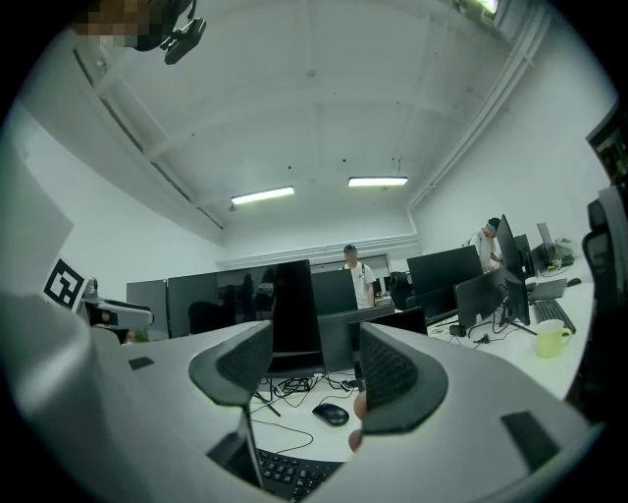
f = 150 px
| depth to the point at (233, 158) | 224.4 cm |
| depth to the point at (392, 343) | 8.2 cm |
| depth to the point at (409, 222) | 363.9 cm |
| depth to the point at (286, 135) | 204.6 cm |
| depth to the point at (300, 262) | 44.8 cm |
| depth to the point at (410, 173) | 298.2 cm |
